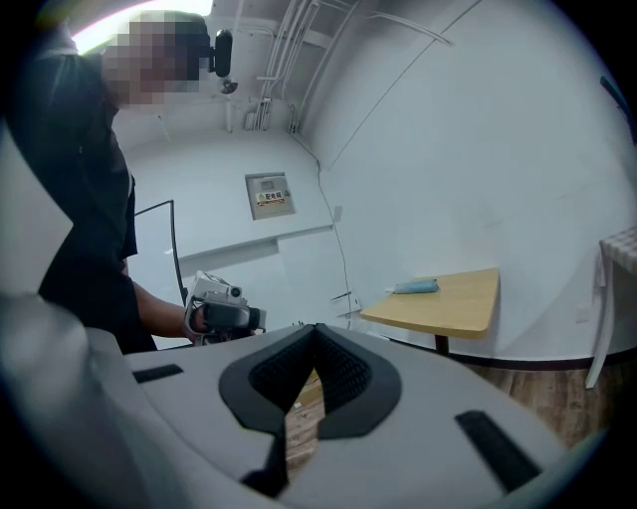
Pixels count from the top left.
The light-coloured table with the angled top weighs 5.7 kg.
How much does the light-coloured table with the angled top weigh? It weighs 5.7 kg.
Looking at this photo, what's the depth of the spot at pixel column 220, row 253? Roughly is fine. The depth is 1.3m.
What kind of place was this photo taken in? An indoor room with white walls
is the spot at pixel column 381, row 221 nearer to camera compared to the spot at pixel column 344, row 296
Write 1 for yes and 0 for no. 1
Looking from the camera, how much further away is the spot at pixel column 322, row 171 than the spot at pixel column 210, row 293? Roughly is fine. 1.5m.
the spot at column 415, row 287 vs the table at column 453, row 304, which is further away The spot at column 415, row 287, it's more distant.
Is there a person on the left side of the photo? Yes, a person is standing on the left side.
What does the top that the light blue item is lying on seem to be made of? Light-coloured wood
